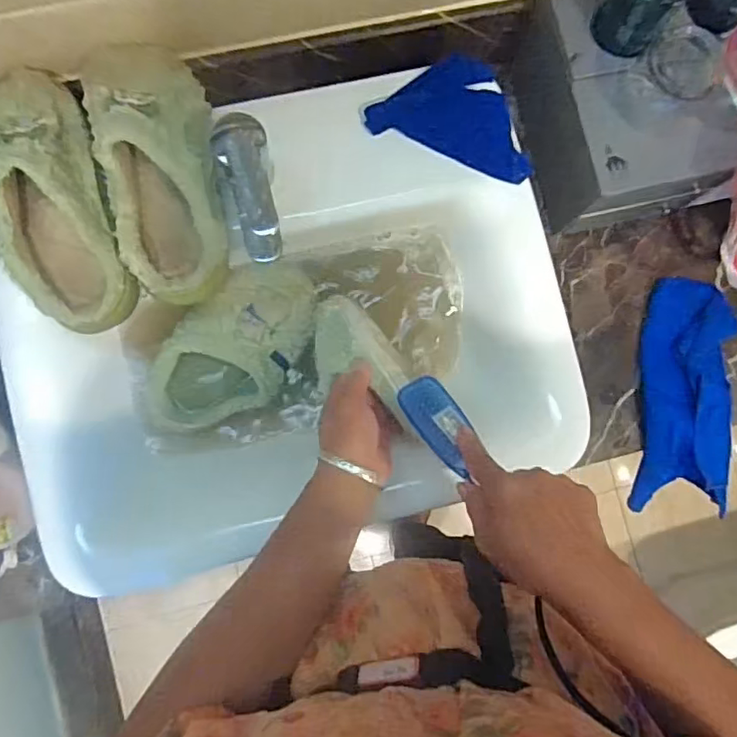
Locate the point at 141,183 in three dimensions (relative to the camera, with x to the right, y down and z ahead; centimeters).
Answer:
(-20.8, -17.0, 54.0)

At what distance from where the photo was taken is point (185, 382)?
60.2 cm

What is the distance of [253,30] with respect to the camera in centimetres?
54.9

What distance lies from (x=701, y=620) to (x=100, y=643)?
1206mm

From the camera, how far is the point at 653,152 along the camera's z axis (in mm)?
559

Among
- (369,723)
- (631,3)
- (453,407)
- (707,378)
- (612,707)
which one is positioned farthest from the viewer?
(707,378)

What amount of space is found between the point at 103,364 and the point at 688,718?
0.564 meters

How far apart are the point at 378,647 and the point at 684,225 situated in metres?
0.581

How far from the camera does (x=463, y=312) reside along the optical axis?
0.627m

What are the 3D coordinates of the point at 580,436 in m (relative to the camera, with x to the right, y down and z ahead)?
(0.212, 0.067, 0.569)

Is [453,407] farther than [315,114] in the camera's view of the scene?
No

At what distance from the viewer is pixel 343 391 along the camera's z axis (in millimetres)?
498

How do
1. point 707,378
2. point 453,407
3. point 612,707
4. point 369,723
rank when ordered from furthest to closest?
point 707,378 → point 453,407 → point 612,707 → point 369,723

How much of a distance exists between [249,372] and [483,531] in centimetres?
31.4

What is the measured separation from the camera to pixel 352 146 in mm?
577

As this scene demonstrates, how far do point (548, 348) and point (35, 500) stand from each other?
51.4 centimetres

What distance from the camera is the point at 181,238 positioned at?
547 mm

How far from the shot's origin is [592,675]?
0.361 m

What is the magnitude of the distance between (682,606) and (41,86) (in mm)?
1372

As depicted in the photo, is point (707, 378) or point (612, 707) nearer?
point (612, 707)

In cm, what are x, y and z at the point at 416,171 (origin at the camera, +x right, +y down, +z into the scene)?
(5.0, -20.3, 59.5)

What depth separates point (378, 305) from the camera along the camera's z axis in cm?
62.8

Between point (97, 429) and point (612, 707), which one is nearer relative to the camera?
point (612, 707)
